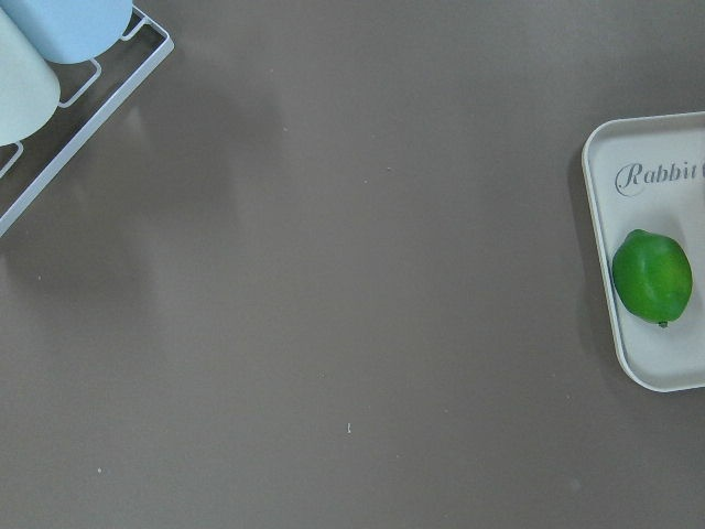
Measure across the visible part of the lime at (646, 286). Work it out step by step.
Actual span ≈ 6.3 cm
Edge pixels: (633, 314), (671, 238)
Span in pixels = sqrt((671 - 633)^2 + (314 - 238)^2) = 85 px
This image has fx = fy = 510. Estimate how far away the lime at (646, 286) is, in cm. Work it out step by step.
Depth = focal length * actual span / span in pixels = 510 * 6.3 / 85 = 37.8 cm
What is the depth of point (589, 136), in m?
0.43
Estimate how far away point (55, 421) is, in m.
0.38
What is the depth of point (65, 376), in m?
0.38
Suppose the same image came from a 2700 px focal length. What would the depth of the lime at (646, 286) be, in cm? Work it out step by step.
Depth = focal length * actual span / span in pixels = 2700 * 6.3 / 85 = 200.1 cm
